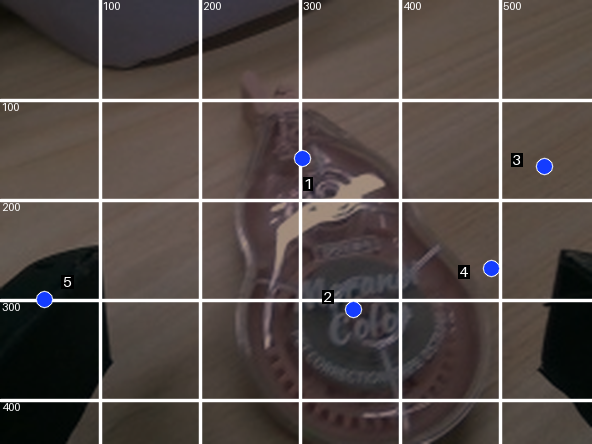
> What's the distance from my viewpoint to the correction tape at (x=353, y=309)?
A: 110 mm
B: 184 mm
A: 110 mm
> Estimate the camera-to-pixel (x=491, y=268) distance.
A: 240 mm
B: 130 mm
B: 130 mm
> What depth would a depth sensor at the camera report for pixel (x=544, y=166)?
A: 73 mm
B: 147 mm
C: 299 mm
B: 147 mm
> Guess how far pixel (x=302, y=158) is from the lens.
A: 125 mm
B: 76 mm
A: 125 mm
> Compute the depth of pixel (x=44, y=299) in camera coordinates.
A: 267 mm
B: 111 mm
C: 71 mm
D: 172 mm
C: 71 mm
